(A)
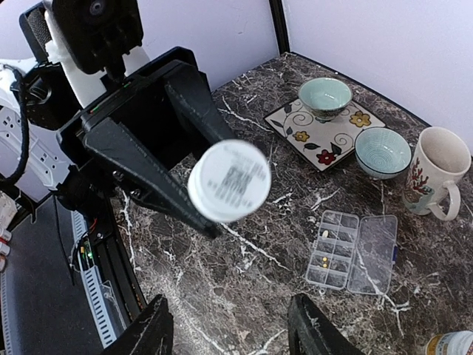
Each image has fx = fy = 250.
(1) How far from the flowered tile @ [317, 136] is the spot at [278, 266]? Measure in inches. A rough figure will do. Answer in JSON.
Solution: {"answer_in": 11}
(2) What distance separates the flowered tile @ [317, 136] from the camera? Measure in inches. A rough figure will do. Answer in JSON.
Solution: {"answer_in": 20}
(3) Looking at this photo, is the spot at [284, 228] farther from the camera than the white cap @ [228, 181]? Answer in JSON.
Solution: {"answer": true}
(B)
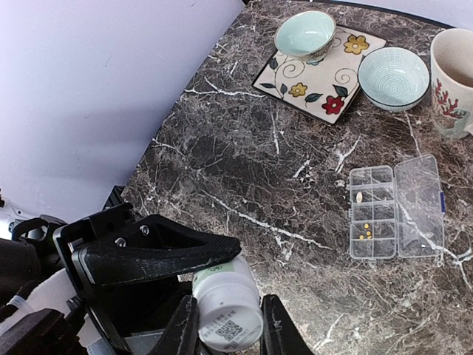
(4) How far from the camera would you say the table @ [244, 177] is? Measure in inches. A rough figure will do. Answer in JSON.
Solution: {"answer_in": 18}
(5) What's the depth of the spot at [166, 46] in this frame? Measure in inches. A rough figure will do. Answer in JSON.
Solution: {"answer_in": 24}
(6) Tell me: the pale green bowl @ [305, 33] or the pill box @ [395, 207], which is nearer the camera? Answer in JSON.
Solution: {"answer": "pill box"}
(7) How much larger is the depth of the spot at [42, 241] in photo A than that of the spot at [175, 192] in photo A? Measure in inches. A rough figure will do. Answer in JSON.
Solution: {"answer_in": 18}
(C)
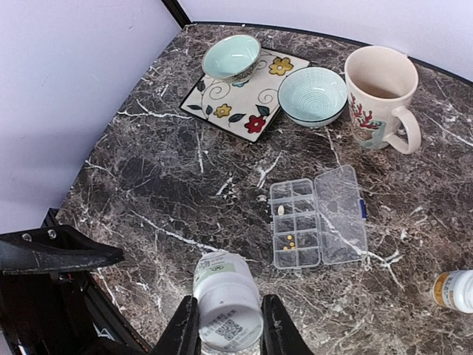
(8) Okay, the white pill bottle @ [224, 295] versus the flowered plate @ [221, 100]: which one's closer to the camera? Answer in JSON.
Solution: {"answer": "white pill bottle"}
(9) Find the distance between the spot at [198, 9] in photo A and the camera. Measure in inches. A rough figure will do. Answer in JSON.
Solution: {"answer_in": 24}
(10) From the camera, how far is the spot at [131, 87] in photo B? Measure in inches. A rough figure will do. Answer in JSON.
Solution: {"answer_in": 24}
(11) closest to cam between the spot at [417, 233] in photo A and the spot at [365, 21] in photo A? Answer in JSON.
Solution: {"answer": "spot at [417, 233] in photo A"}
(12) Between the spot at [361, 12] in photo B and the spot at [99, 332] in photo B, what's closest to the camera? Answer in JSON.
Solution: {"answer": "spot at [99, 332] in photo B"}
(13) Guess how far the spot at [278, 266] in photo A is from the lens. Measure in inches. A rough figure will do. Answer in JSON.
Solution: {"answer_in": 15}
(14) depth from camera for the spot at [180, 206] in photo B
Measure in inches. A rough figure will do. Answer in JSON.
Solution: {"answer_in": 21}
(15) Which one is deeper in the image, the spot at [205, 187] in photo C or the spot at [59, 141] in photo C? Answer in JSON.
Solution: {"answer": "spot at [59, 141] in photo C"}
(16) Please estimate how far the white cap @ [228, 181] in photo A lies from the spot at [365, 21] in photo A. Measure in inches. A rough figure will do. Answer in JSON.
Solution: {"answer_in": 25}
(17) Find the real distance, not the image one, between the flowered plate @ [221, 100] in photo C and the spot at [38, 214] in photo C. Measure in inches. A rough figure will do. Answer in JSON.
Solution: {"answer_in": 24}
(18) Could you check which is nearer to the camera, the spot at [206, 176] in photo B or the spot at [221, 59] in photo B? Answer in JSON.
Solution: {"answer": "spot at [206, 176] in photo B"}
